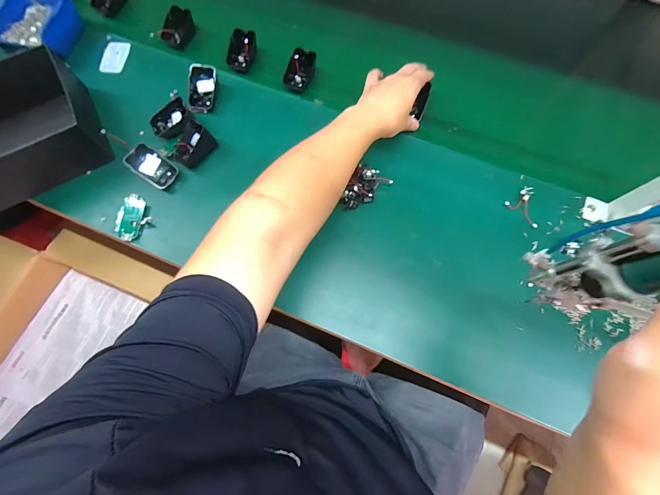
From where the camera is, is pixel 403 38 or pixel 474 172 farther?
pixel 403 38

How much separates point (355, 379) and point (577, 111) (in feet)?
3.261

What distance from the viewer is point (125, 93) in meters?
0.560

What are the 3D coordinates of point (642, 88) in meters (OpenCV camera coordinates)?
(0.784, -0.399, 0.782)

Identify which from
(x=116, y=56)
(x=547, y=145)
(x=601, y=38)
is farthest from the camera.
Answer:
(x=547, y=145)

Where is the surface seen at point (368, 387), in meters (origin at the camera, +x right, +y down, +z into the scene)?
(0.066, 0.240, 0.533)

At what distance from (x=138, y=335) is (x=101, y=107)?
512 mm

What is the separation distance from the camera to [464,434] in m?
0.478

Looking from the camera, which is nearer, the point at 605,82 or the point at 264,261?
the point at 264,261

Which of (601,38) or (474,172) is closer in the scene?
(474,172)

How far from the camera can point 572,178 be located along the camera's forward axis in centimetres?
97.2

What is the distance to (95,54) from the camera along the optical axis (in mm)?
572

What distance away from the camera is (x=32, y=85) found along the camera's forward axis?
1.786 ft

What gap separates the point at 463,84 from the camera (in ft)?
3.576

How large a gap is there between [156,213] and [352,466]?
0.450m

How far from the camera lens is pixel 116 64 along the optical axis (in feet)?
1.858

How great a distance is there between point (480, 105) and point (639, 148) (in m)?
0.469

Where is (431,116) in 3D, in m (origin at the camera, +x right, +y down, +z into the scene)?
(0.386, -0.499, 1.188)

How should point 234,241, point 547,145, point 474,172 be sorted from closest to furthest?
point 234,241 < point 474,172 < point 547,145

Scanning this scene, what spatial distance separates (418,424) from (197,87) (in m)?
0.668

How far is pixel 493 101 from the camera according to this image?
1.071 metres

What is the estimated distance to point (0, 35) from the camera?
54.4 centimetres

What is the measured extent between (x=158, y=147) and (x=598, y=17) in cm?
109.0
